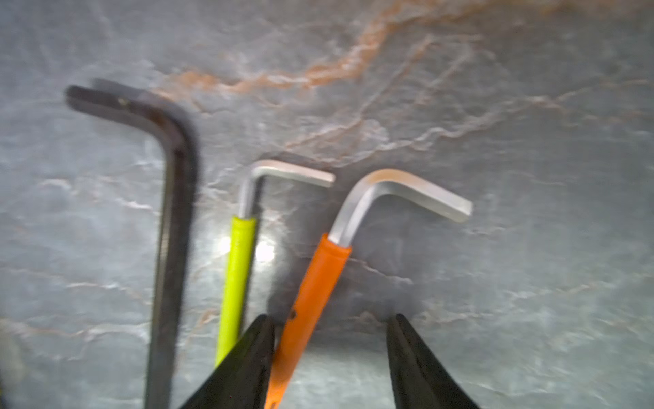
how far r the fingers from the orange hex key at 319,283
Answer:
From the end effector fingertips to the orange hex key at 319,283 it is 27 millimeters.
